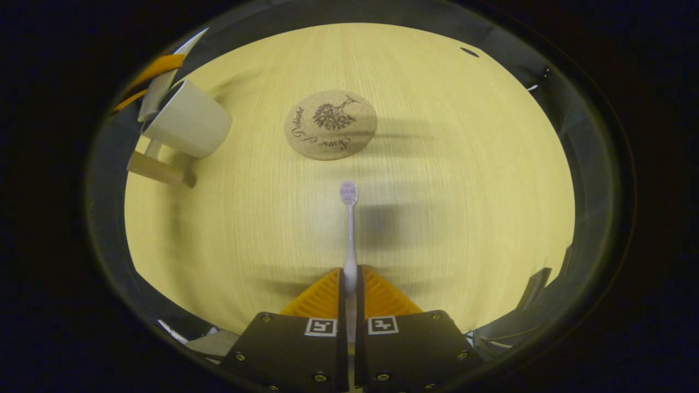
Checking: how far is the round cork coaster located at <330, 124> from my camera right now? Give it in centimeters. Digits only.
15.8
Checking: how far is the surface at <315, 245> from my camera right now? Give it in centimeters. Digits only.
15.0
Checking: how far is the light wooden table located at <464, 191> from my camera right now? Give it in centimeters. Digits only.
14.6
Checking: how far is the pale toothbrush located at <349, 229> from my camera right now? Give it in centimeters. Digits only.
14.5
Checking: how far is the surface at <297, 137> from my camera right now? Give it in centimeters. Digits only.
15.9
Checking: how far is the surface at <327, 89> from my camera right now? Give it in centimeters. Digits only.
16.4
